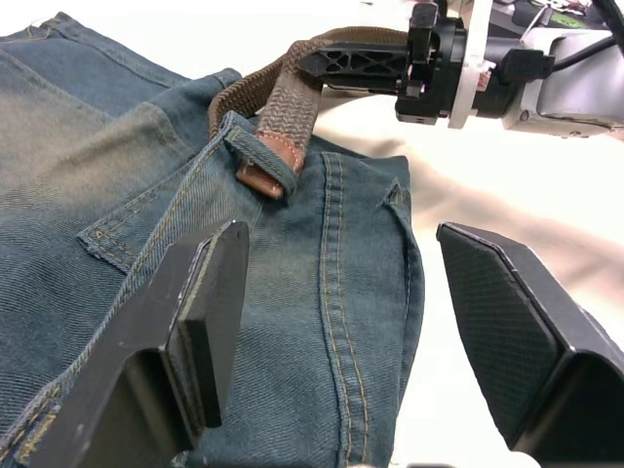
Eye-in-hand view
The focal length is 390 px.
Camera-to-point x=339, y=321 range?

Approximately 16.9 centimeters

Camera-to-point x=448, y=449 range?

Approximately 15.2 centimeters

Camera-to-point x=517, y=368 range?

Approximately 6.4 centimeters

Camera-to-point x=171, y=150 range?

Approximately 23.0 centimeters

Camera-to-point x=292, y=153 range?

Approximately 21.3 centimeters

